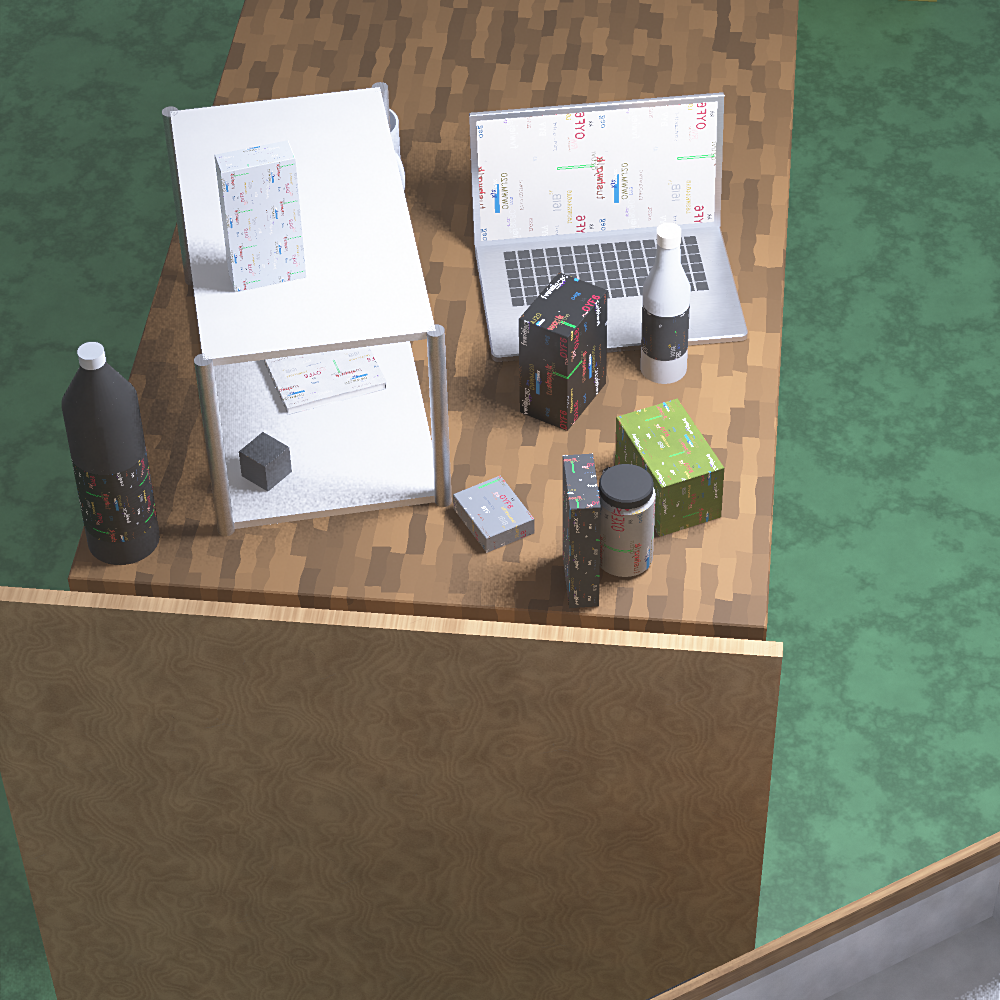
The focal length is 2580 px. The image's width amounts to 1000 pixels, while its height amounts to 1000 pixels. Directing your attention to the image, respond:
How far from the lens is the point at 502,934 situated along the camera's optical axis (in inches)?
119.33

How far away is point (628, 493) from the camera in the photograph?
118.40 inches

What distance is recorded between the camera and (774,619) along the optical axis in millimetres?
3896

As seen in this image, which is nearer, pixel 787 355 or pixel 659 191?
pixel 659 191

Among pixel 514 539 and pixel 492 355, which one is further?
pixel 492 355

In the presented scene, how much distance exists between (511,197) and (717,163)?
0.280 meters

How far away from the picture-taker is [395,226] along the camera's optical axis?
3.117 metres

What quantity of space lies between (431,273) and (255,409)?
351 millimetres

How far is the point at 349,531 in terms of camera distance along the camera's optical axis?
10.352 ft

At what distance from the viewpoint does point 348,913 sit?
3.035 metres

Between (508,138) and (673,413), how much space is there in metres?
0.485

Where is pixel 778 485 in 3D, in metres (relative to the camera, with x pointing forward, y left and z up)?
(4.093, -0.442, 0.023)

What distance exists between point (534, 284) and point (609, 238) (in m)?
0.140

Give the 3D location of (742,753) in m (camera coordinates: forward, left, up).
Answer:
(2.742, -0.257, -0.269)

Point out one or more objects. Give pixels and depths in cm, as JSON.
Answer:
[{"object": "cube", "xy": [265, 461], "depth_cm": 316.3}]

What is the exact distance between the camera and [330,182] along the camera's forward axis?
125.11 inches

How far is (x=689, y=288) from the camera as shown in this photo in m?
3.244
